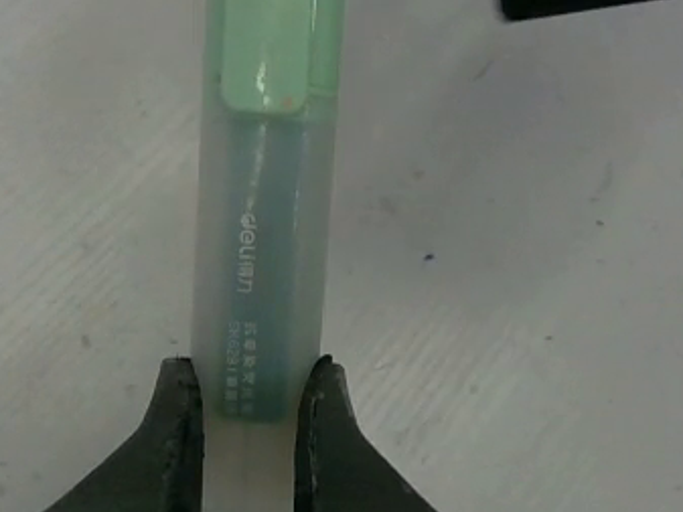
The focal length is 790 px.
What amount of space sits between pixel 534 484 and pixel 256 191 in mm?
163

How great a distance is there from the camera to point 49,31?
0.231m

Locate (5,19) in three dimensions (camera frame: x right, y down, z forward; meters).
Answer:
(-0.099, -0.070, 0.228)

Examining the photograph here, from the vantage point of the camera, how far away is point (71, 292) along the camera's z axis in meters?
0.219

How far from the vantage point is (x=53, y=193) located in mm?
223

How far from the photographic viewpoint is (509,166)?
0.269m

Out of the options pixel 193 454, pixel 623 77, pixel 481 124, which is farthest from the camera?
pixel 623 77

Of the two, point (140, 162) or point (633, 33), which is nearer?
point (140, 162)

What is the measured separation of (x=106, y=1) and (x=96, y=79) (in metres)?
0.026

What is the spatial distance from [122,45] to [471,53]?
4.60 inches

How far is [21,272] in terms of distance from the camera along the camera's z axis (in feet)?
0.710

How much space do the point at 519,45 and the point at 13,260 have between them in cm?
18.3

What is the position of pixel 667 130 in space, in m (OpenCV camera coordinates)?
(0.120, -0.046, 0.292)

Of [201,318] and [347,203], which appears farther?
[347,203]

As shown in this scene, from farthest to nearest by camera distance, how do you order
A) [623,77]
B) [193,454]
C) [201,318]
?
[623,77] > [201,318] > [193,454]

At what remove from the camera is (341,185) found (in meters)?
0.249

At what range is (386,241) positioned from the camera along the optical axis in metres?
0.250

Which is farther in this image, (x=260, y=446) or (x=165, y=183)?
(x=165, y=183)

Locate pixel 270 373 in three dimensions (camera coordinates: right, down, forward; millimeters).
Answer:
(-12, 20, 137)

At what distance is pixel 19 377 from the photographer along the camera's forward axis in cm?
21.1

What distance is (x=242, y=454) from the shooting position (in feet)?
0.457
